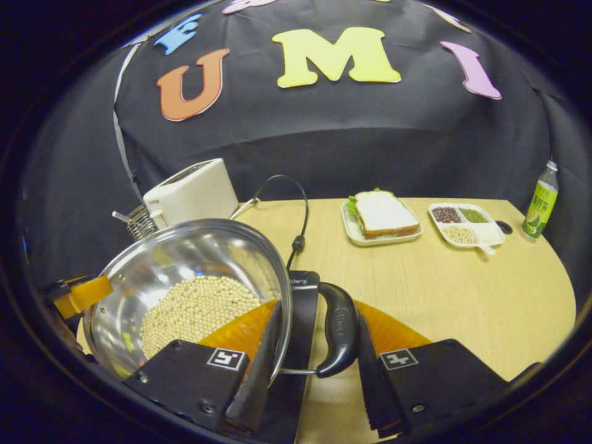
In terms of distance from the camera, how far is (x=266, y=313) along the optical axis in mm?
118

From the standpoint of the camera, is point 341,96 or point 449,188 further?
point 449,188

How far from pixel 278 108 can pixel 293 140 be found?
0.411 ft

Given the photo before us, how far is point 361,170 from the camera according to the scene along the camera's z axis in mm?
547

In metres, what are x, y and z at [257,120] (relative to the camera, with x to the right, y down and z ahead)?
(-0.122, -0.346, 0.519)

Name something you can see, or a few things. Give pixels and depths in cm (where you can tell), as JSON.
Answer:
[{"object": "green bottle", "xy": [538, 200]}, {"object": "black cable", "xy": [298, 243]}, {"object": "black induction cooktop", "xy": [304, 296], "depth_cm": 20.1}, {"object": "pot", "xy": [181, 259], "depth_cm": 24.5}, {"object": "divided bean tray", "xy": [465, 225], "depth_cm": 28.9}, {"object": "wooden table", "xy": [471, 290], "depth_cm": 19.1}]

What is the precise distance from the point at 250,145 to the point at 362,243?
1.538ft

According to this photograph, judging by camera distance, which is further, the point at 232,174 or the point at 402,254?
the point at 232,174

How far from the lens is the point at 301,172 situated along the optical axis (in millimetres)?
588

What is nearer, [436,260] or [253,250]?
[253,250]

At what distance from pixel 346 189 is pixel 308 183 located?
0.400 ft

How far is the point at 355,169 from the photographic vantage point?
549mm

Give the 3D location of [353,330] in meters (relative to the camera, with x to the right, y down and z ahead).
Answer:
(0.031, 0.070, 0.093)

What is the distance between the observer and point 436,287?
220 millimetres

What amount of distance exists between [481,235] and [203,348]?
1.442 ft

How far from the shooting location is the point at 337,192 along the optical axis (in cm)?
60.1

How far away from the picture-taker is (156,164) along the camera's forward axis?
0.579m

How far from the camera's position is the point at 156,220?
11.94 inches
